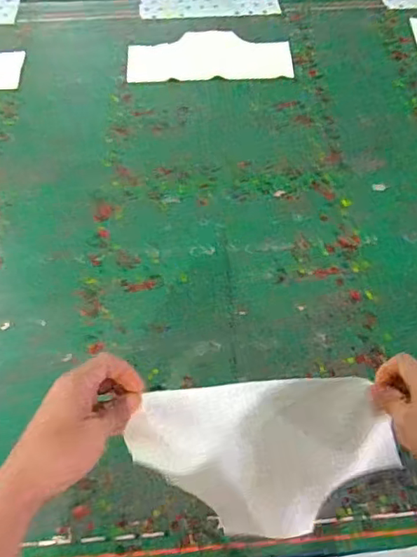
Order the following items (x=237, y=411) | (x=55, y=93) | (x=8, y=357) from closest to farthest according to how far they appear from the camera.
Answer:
(x=237, y=411)
(x=8, y=357)
(x=55, y=93)

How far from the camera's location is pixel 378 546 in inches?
21.61

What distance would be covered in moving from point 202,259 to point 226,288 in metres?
0.056

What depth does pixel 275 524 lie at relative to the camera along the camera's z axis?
54.4 centimetres

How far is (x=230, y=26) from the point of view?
1.128 metres

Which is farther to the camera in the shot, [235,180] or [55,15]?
[55,15]

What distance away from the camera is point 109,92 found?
0.987 meters

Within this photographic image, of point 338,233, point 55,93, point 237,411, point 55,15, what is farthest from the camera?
point 55,15

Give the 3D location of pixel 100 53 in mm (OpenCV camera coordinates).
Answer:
(-207, -431, 1068)

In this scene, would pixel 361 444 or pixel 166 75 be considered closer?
pixel 361 444

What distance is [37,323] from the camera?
28.02 inches

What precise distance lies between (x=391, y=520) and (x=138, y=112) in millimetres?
713

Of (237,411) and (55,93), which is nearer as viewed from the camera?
(237,411)

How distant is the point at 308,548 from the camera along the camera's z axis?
0.549 meters

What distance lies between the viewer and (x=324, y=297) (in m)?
0.723

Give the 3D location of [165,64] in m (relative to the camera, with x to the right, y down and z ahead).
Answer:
(-0.079, -0.397, 1.031)

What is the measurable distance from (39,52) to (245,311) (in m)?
0.704

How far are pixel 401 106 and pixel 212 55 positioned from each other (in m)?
0.362

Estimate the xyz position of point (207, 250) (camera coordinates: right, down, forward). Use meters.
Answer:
(-0.002, -0.038, 0.764)

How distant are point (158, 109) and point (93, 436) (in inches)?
24.98

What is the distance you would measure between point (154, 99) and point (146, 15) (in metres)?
0.290

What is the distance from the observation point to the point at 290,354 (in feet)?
2.206

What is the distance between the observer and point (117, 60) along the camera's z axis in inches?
41.41
